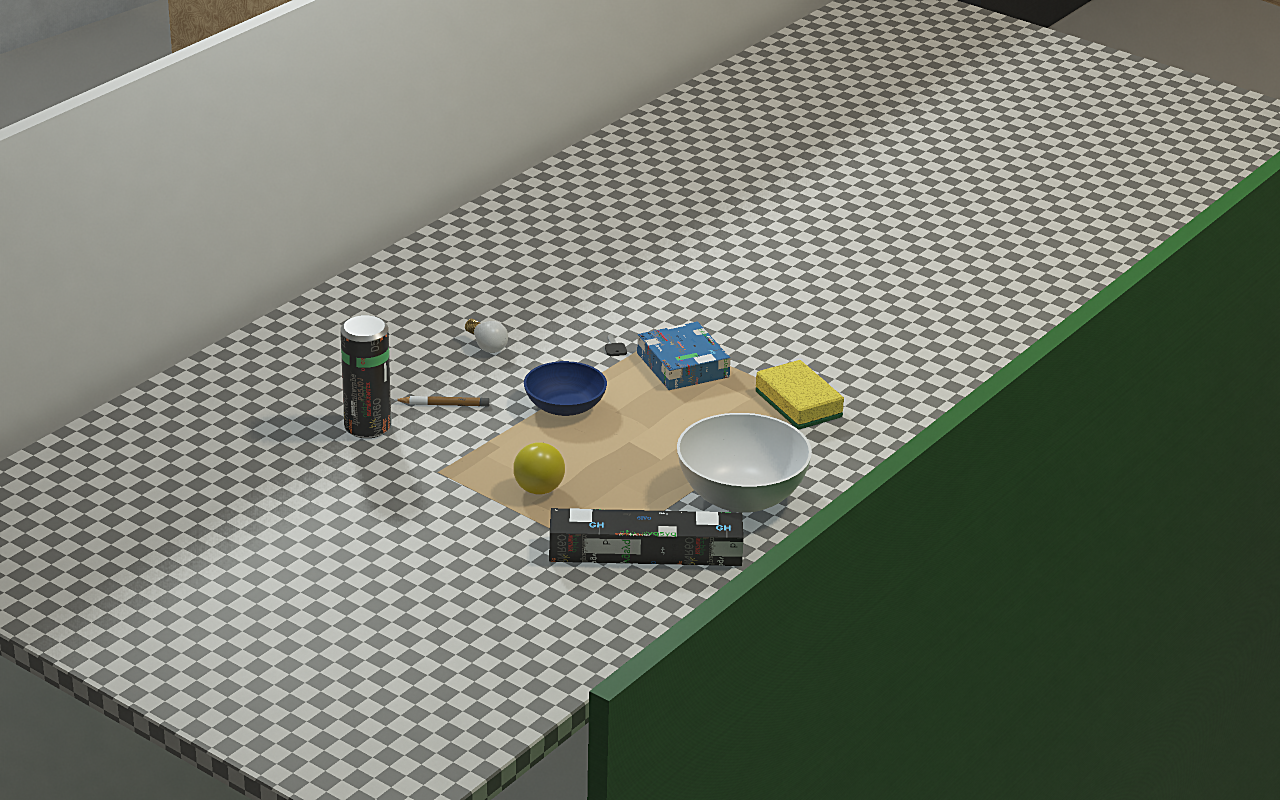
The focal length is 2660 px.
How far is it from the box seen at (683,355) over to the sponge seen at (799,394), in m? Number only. 0.15
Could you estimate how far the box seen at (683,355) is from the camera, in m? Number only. 3.11
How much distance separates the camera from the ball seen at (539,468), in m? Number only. 2.87
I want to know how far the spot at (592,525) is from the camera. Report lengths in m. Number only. 2.80
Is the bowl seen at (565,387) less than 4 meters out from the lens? yep
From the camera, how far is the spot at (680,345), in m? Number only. 3.13
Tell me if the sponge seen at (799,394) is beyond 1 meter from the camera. yep
